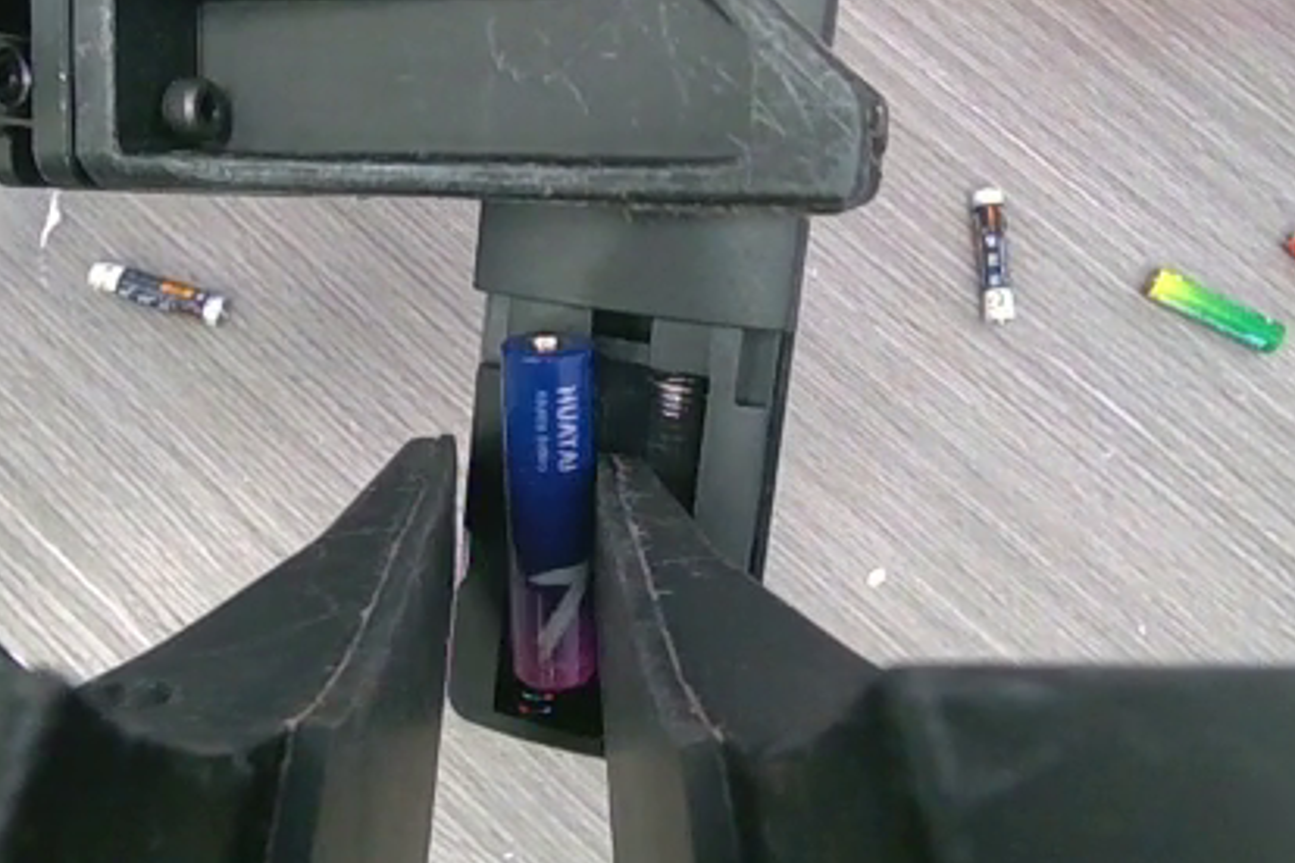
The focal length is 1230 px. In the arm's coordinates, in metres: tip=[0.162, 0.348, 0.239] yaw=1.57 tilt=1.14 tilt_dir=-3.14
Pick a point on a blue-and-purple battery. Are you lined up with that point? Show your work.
Blue-and-purple battery: at (548, 370)
Going straight down, the gripper lands at: (519, 478)
Error right in the picture ≈ 0.003 m
Error up in the picture ≈ 0.009 m
Picture right, in the arm's axes = (cos(yaw), sin(yaw)) = (cos(1.57), sin(1.57)) = (0.001, 1.000)
Picture up, in the arm's axes = (-sin(yaw), cos(yaw)) = (-1.000, 0.001)
Move = error right * picture right + error up * picture up = 0.003 * (0.001, 1.000) + 0.009 * (-1.000, 0.001) = (-0.009, 0.003) m
Target = tip + move = (0.162, 0.348) + (-0.009, 0.003) = (0.153, 0.351) m
Distance to move = sqrt((-0.009)^2 + 0.003^2) = 0.009 m
Lined up (within 0.02 m)? 0.009 < 0.02, so yes
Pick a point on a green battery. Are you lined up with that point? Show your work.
Green battery: at (1187, 298)
Going straight down, the gripper lands at: (519, 478)
Error right in the picture ≈ 0.204 m
Error up in the picture ≈ 0.089 m
Picture right, in the arm's axes = (cos(yaw), sin(yaw)) = (cos(1.57), sin(1.57)) = (0.001, 1.000)
Picture up, in the arm's axes = (-sin(yaw), cos(yaw)) = (-1.000, 0.001)
Move = error right * picture right + error up * picture up = 0.204 * (0.001, 1.000) + 0.089 * (-1.000, 0.001) = (-0.089, 0.204) m
Target = tip + move = (0.162, 0.348) + (-0.089, 0.204) = (0.073, 0.552) m
Distance to move = sqrt((-0.089)^2 + 0.204^2) = 0.223 m
Lined up (within 0.02 m)? 0.223 >= 0.02, so no
